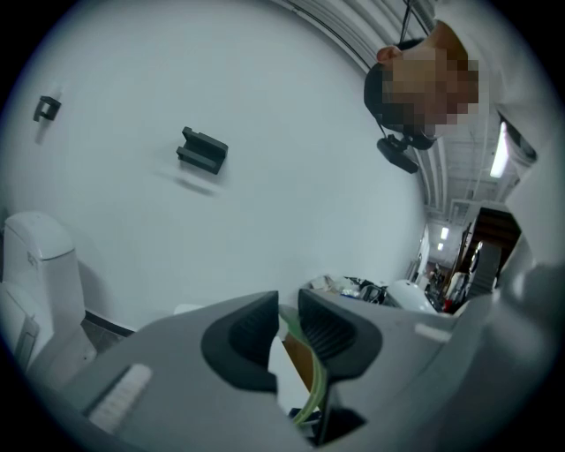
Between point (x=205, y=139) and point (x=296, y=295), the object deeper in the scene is point (x=296, y=295).
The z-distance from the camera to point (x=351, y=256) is 974mm.
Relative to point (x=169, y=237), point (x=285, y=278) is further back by 290mm.
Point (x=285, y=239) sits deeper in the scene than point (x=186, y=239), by 204mm.
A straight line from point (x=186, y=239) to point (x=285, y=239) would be 459mm long.
